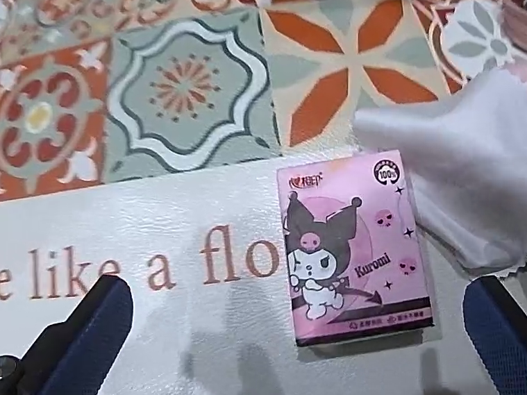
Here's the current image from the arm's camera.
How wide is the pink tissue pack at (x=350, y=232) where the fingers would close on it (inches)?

approx. 2.0 in

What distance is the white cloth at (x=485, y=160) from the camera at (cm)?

approx. 14.7 cm

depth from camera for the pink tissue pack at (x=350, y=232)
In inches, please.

approx. 6.1 in

